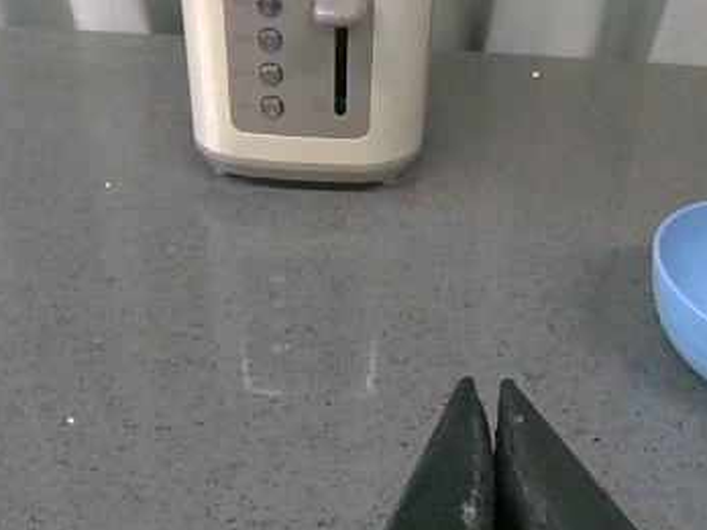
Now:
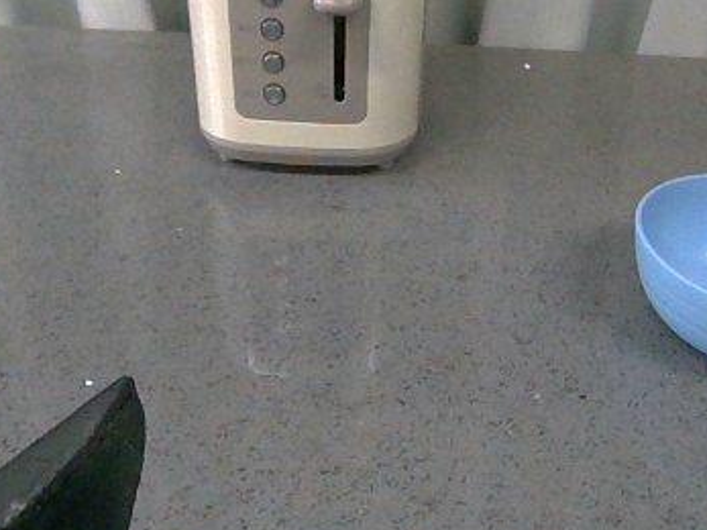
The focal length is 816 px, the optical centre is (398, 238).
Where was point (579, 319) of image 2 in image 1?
[592, 352]
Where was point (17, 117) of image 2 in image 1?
[5, 124]
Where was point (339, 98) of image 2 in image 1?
[340, 112]
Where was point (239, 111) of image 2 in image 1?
[235, 124]
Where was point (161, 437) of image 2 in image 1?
[147, 483]
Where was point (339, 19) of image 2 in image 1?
[341, 30]
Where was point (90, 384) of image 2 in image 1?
[72, 422]
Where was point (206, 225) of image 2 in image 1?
[199, 244]
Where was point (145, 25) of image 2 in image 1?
[140, 28]
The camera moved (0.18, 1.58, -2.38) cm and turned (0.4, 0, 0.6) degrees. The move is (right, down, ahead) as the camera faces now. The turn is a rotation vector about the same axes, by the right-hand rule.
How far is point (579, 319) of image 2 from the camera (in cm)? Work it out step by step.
Same point in image 1: (592, 352)
Lens distortion: small
Without the rotation = (592, 352) rotated by (-0.4, 0, -0.6) degrees = (593, 356)
Parallax in y = 356 - 319 = 37 px
Pixels from centre = 356 - 238 = 118 px
Depth = (focal length · move down - pixels from centre · move ahead) / parallax = (816 · 1.58 - 118 · (-2.38)) / 37 = (1289.28 - (-280.84)) / 37 = 1570.12 / 37 = 42.4 cm
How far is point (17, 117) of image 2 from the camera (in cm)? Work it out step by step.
Same point in image 1: (5, 124)
Lens distortion: small
Without the rotation = (5, 124) rotated by (-0.4, 0, -0.6) degrees = (4, 134)
Parallax in y = 134 - 117 = 17 px
Pixels from centre = 134 - 238 = -104 px
Depth = (focal length · move down - pixels from centre · move ahead) / parallax = (816 · 1.58 - (-104) · (-2.38)) / 17 = (1289.28 - 247.52) / 17 = 1041.76 / 17 = 61.3 cm
